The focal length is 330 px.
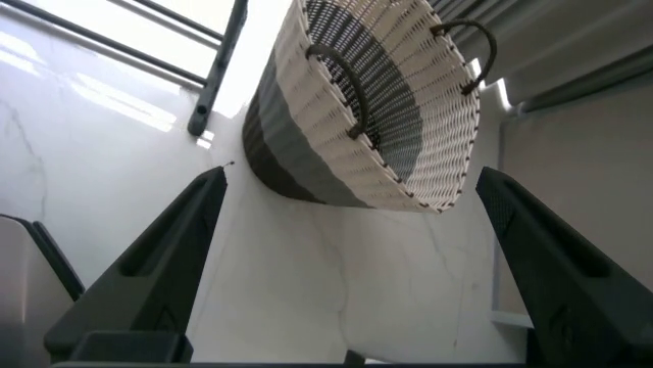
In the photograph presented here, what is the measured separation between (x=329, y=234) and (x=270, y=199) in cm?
19.6

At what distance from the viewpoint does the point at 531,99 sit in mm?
1364

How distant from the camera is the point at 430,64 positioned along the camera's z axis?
0.706m

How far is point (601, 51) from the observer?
1.111 m

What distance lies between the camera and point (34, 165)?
2.194ft

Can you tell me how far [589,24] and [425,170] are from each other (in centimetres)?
87.6

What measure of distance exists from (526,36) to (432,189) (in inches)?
34.65

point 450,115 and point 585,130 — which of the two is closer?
point 450,115

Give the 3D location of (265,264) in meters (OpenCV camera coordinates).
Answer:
(-0.151, 0.208, 0.847)

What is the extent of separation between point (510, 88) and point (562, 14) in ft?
1.158

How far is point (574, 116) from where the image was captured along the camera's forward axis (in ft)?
3.905

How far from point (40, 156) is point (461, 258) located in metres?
1.218

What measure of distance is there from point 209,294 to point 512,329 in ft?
3.585

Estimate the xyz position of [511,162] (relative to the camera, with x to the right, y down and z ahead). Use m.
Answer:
(0.750, -0.084, 1.318)

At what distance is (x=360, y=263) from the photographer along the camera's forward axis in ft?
3.198

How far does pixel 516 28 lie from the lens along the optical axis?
3.609ft

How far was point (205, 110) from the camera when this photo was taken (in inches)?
32.38

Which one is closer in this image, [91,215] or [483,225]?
[91,215]

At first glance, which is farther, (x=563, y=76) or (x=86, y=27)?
(x=563, y=76)

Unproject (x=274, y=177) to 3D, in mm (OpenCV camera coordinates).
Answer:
(-122, -14, 818)

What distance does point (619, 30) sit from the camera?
41.15 inches
